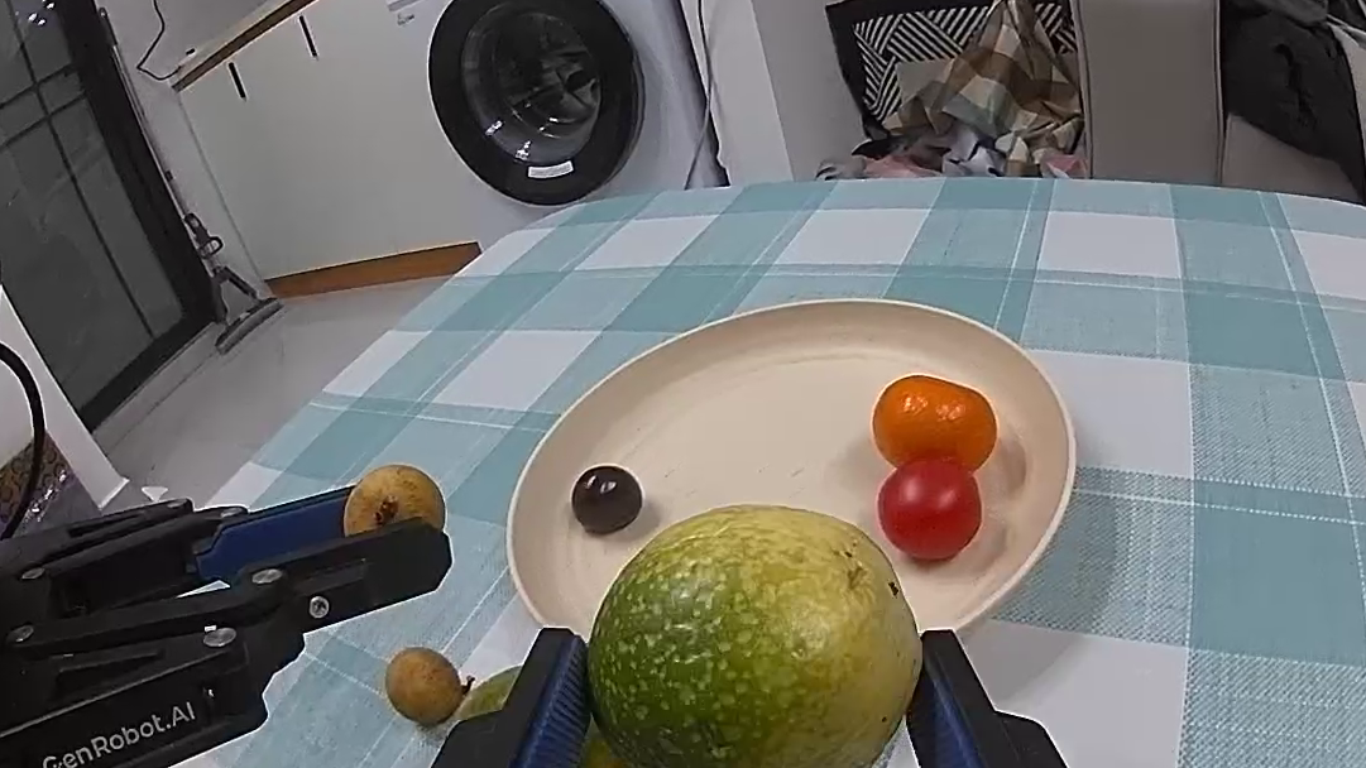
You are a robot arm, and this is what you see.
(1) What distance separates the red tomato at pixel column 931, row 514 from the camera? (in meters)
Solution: around 0.229 m
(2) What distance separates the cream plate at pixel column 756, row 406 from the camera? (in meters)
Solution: around 0.326 m
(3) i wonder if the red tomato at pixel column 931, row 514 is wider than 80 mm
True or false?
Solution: false
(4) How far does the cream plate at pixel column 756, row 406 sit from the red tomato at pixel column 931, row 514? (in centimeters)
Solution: around 11.7 cm
